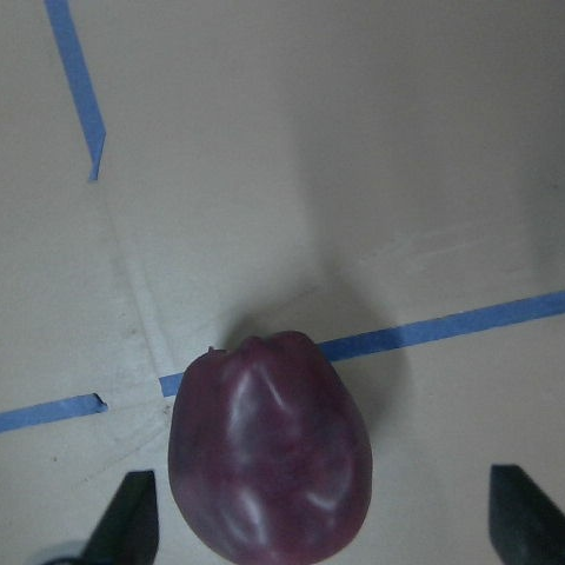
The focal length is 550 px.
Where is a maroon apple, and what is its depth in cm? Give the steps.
Position in the image: (270, 446)
Edges: (168, 448), (370, 448)
Apparent span = 370 - 168 = 202 px
Real span ~ 8.0 cm
Distance from the camera = focal length * real span / apparent span = 550 * 8.0 / 202 = 21.8 cm
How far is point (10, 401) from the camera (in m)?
0.269
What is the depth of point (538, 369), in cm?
23.5
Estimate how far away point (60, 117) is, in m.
0.239
